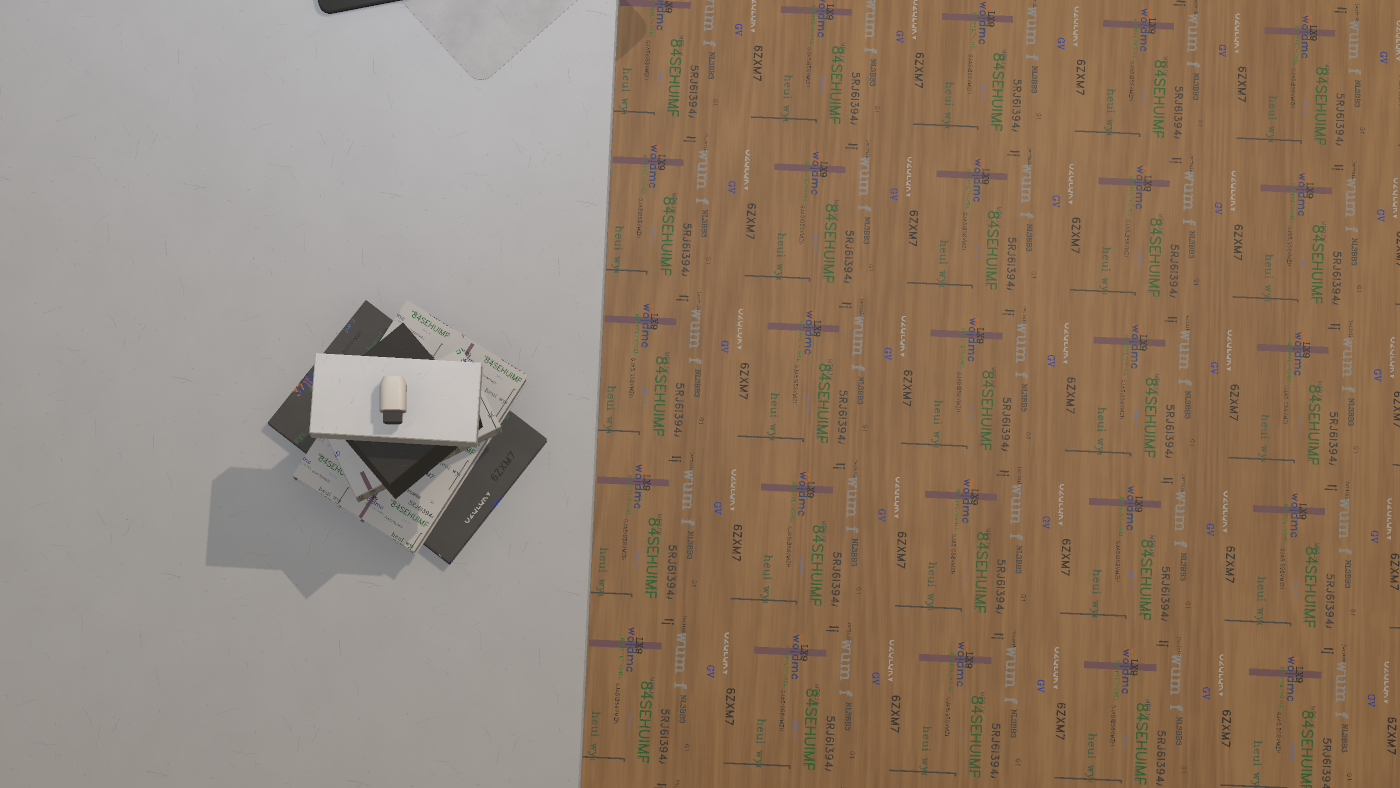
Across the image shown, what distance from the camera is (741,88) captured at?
500.9 cm

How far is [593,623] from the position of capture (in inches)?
193.26

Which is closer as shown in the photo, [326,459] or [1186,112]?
[326,459]

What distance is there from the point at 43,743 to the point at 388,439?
1.428 ft

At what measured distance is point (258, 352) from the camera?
418.0 centimetres

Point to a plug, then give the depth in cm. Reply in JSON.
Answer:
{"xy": [393, 399], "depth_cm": 396.9}

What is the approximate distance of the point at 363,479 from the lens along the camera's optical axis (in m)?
4.090

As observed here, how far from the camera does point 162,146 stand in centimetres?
421.2

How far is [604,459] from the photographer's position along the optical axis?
4939 millimetres

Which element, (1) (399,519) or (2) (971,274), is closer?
(1) (399,519)

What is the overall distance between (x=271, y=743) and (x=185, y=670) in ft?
0.334

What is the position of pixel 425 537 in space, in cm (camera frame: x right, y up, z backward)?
(-24.6, -12.9, -413.6)

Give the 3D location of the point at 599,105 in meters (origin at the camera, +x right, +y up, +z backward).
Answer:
(-0.092, 0.264, -4.220)

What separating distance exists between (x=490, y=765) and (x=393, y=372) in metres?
0.379

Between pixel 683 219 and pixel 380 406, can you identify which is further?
pixel 683 219

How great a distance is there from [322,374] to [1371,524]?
1.410m

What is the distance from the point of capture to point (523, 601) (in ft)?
13.588

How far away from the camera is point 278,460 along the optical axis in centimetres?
416.3
